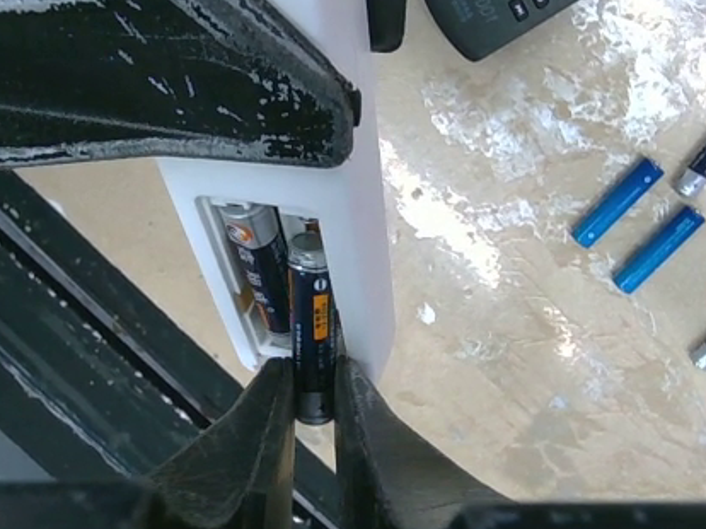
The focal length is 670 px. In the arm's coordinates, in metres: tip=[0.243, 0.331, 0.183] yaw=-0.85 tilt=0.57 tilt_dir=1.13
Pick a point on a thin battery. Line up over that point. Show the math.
Thin battery: pixel (647, 171)
Where the gripper would land: (316, 372)
Gap right in the image ≈ 0.093 m
Gap up in the image ≈ 0.021 m
Image right, in the arm's axes = (cos(yaw), sin(yaw)) = (cos(-0.85), sin(-0.85)) = (0.660, -0.751)
Image up, in the arm's axes = (-sin(yaw), cos(yaw)) = (0.751, 0.660)
Move = gap right * image right + gap up * image up = 0.093 * (0.660, -0.751) + 0.021 * (0.751, 0.660) = (0.077, -0.056) m
New position = tip + move = (0.243, 0.331) + (0.077, -0.056) = (0.320, 0.275) m
Distance to move = sqrt(0.077^2 + (-0.056)^2) = 0.095 m
Lined up already (within 0.02 m)? 0.095 >= 0.02, so no
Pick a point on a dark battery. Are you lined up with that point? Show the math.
Dark battery: pixel (253, 229)
Where the gripper would land: (316, 372)
Gap right in the image ≈ -0.008 m
Gap up in the image ≈ 0.036 m
Image right, in the arm's axes = (cos(yaw), sin(yaw)) = (cos(-0.85), sin(-0.85)) = (0.660, -0.751)
Image up, in the arm's axes = (-sin(yaw), cos(yaw)) = (0.751, 0.660)
Move = gap right * image right + gap up * image up = -0.008 * (0.660, -0.751) + 0.036 * (0.751, 0.660) = (0.022, 0.030) m
New position = tip + move = (0.243, 0.331) + (0.022, 0.030) = (0.265, 0.361) m
Distance to move = sqrt(0.022^2 + 0.030^2) = 0.037 m
Lined up (within 0.02 m)? 0.037 >= 0.02, so no
